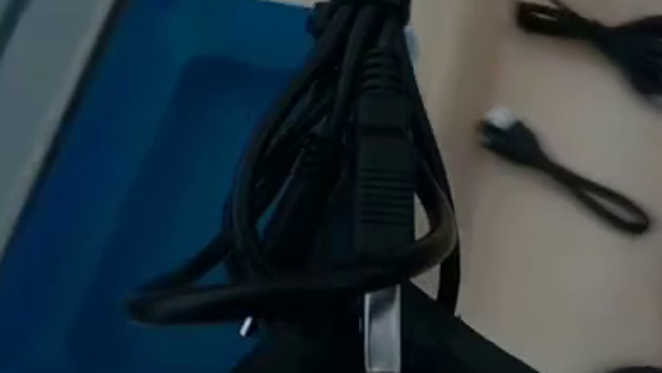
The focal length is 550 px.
The range from the camera to the surface at (485,176) is 35.3cm.
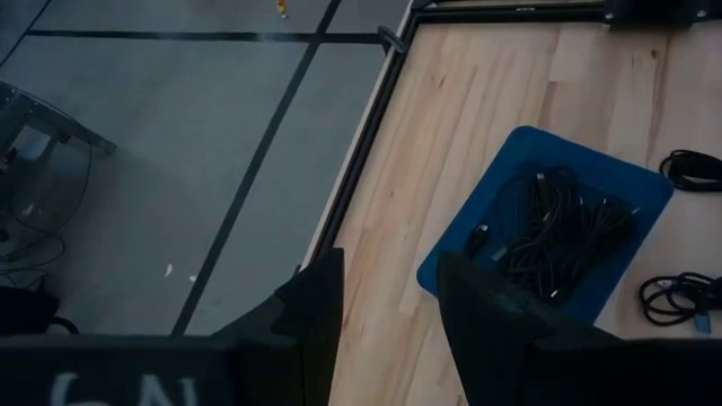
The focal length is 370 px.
The range from the camera to the surface at (222,49) is 249.1cm.
